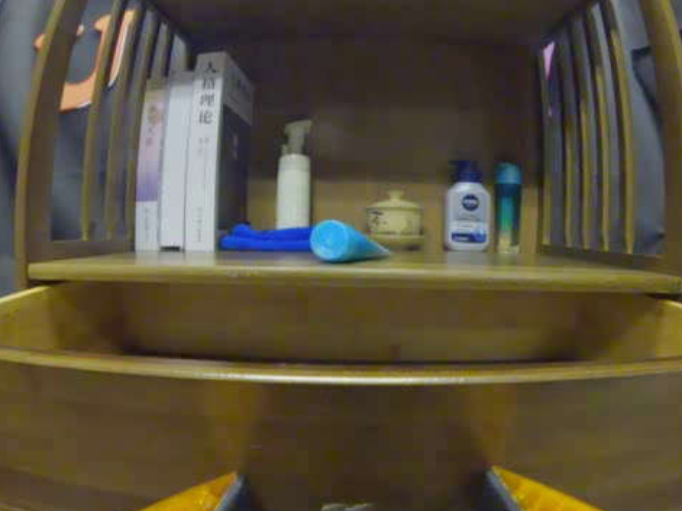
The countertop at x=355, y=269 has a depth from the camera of 30.2 cm.
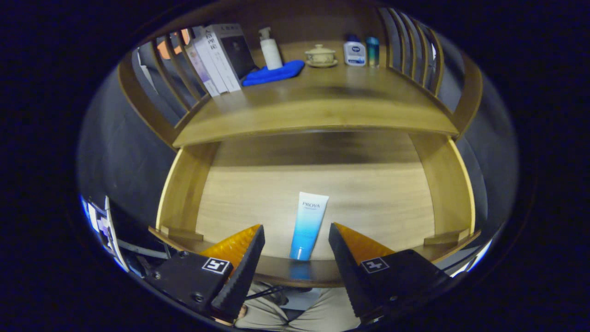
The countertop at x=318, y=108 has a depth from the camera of 18.7 cm.
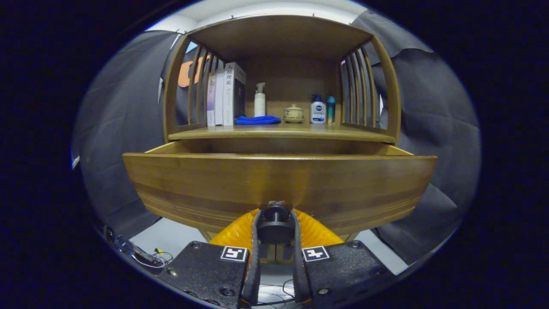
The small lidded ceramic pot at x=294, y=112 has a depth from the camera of 47.7 cm.
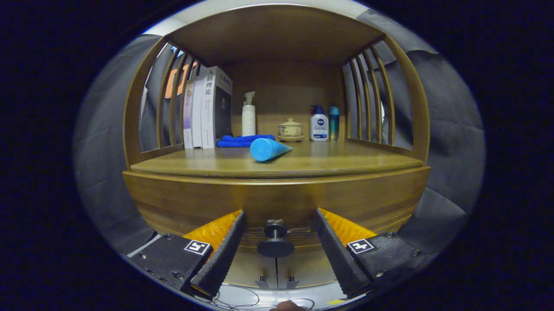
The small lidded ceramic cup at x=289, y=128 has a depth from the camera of 39.2 cm.
